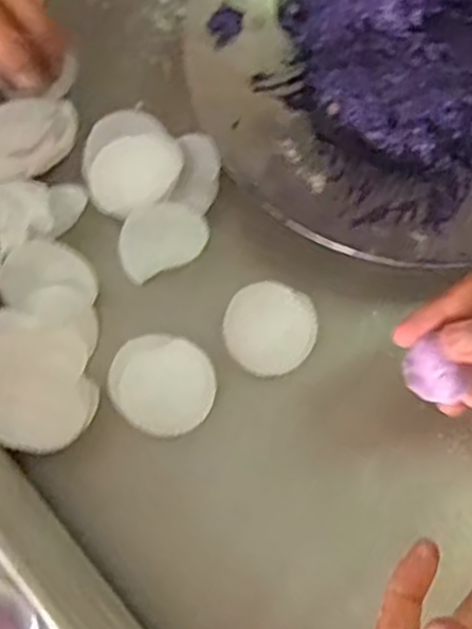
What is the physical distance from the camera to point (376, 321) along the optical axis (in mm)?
511

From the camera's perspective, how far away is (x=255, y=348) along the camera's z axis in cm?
50.2

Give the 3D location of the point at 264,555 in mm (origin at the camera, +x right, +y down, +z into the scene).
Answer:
(18, 154, 493)

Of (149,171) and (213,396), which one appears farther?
(149,171)

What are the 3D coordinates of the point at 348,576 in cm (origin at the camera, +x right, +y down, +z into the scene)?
(7.2, 16.7, 48.9)

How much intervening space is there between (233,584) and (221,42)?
0.358 m

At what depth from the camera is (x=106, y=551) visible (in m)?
0.484

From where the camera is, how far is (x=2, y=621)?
388 mm

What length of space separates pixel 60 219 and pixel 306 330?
18.5cm

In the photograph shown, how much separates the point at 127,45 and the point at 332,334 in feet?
0.891

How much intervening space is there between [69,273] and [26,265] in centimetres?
2.7

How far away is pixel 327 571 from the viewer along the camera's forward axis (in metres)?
0.491

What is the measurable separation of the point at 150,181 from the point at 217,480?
207 mm

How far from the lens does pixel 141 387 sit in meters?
0.507

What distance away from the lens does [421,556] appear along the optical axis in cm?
30.9

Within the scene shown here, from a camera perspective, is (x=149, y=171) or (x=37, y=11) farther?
(x=149, y=171)

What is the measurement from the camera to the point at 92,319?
53.7 centimetres

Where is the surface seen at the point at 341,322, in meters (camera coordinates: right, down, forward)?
(0.069, 0.006, 0.509)

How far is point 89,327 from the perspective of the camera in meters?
0.533

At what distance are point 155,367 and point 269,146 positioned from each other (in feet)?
0.529
